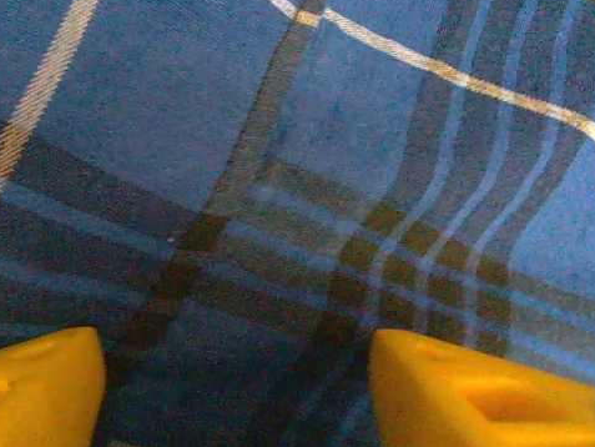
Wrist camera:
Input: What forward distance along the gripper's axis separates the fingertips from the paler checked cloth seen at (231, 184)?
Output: 19 millimetres.
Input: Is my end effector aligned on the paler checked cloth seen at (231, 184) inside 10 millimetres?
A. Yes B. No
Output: B
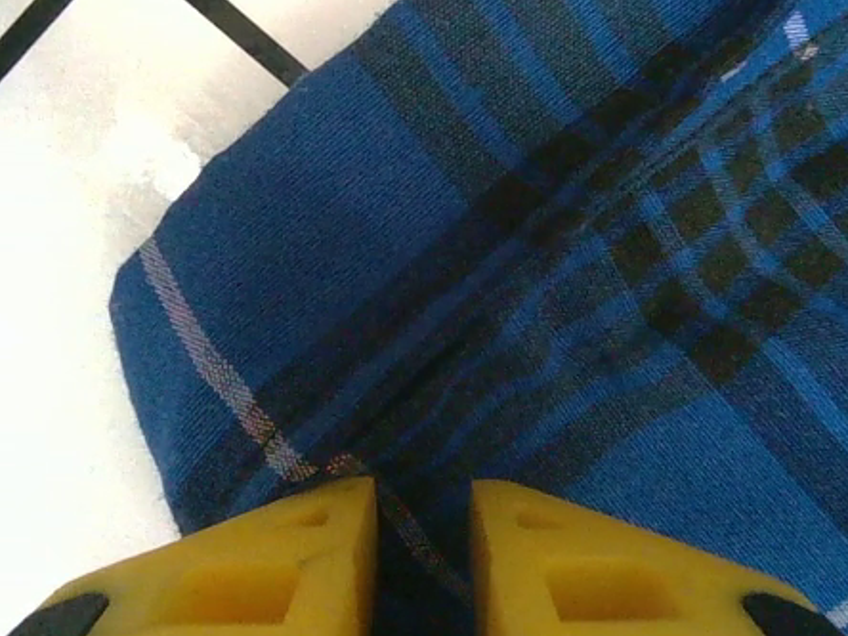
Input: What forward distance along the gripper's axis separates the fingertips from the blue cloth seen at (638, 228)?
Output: 23 millimetres.
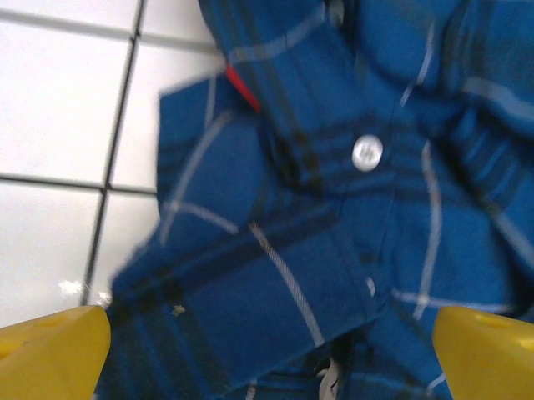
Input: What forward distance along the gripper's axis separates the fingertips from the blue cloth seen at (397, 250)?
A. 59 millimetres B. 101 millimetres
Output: A
